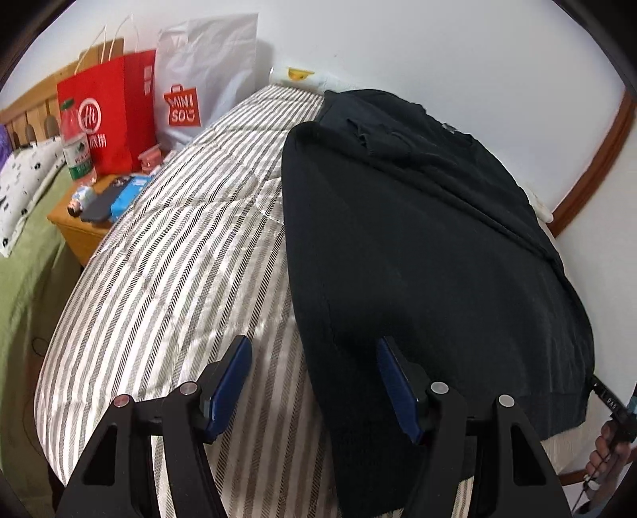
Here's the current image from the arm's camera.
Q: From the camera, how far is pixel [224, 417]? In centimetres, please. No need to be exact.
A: Looks like 7 cm.
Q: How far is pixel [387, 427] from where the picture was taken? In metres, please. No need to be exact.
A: About 0.11 m.
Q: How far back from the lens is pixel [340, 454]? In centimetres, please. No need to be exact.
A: 10 cm or so.
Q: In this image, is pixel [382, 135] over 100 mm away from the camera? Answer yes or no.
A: Yes.
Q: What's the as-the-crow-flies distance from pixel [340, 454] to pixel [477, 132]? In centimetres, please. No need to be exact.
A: About 68 cm, straight-line.
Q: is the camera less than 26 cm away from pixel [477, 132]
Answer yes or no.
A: No.
